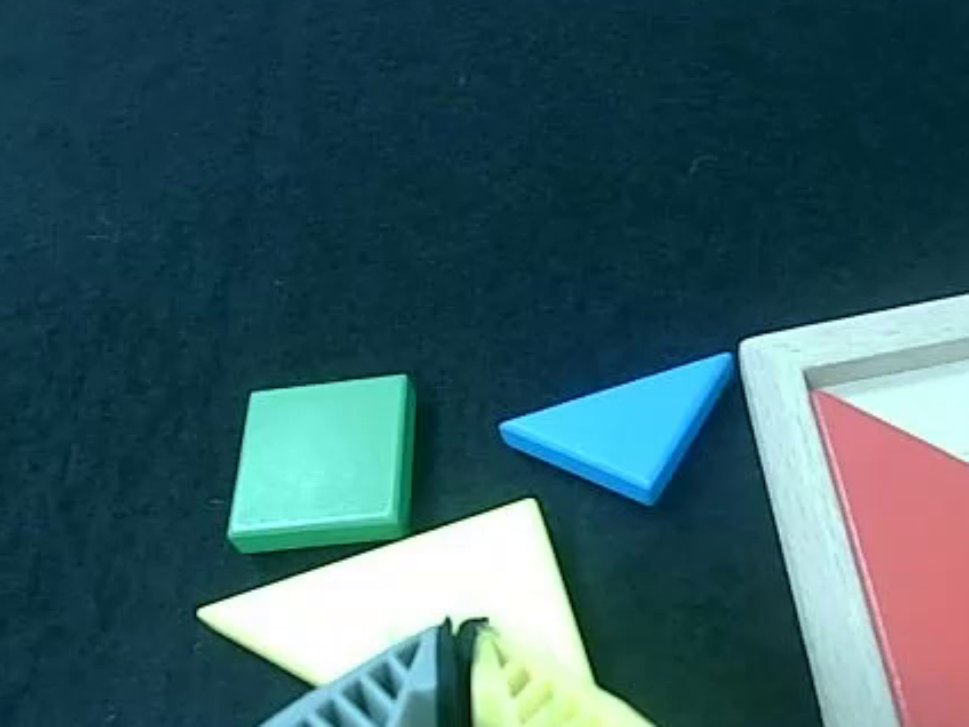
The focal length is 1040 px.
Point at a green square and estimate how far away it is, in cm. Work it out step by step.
Position in the image: (325, 469)
Opposite edges: (239, 472), (409, 455)
Size in pixels = sqrt((409 - 239)^2 + (472 - 455)^2) = 171 px
Physical size: about 3.4 cm
Depth = focal length * physical size / size in pixels = 1040 * 3.4 / 171 = 20.7 cm
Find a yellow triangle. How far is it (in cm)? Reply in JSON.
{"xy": [487, 565], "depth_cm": 18.4}
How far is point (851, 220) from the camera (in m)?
0.215
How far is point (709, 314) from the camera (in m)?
0.211
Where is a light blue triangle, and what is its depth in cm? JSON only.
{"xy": [625, 435], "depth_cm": 19.4}
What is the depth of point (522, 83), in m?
0.255
